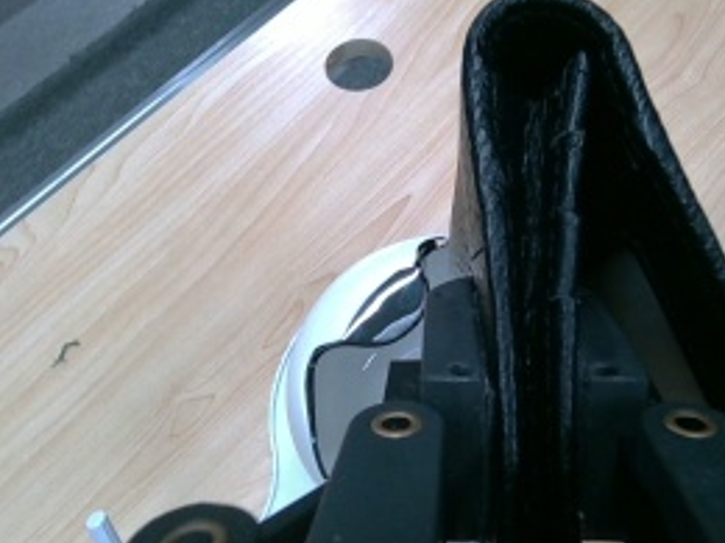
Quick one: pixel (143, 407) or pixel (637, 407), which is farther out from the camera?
Pixel (143, 407).
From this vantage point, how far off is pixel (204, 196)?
41.5 centimeters.
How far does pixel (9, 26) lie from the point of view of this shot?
141.4 centimeters.
